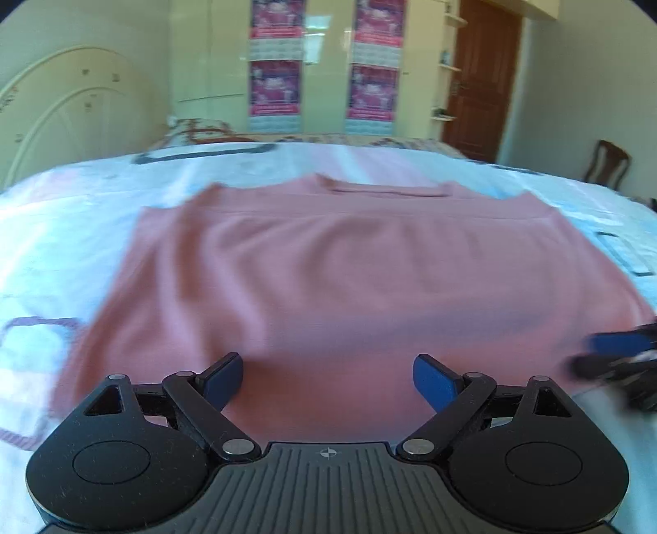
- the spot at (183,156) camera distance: 41.4 cm.
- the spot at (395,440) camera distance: 12.9 cm.
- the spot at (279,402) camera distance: 14.0 cm.
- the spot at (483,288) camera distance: 21.8 cm.
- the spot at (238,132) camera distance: 206.0 cm.
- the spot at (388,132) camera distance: 225.3 cm.
